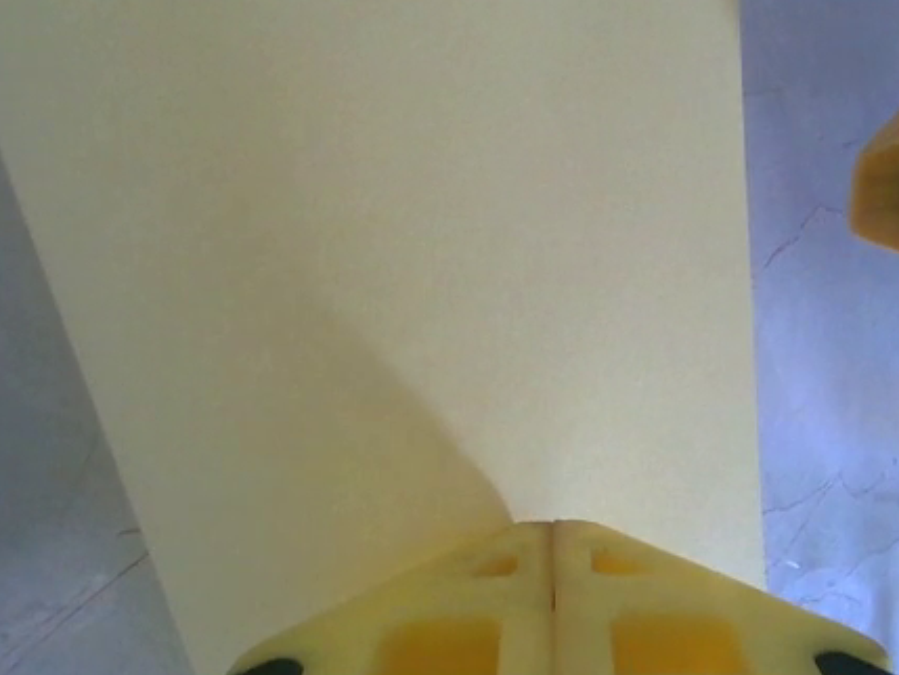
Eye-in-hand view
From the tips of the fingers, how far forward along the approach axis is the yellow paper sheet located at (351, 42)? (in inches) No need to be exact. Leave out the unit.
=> 2
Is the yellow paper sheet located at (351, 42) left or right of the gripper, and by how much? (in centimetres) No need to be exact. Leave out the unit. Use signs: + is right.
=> -3
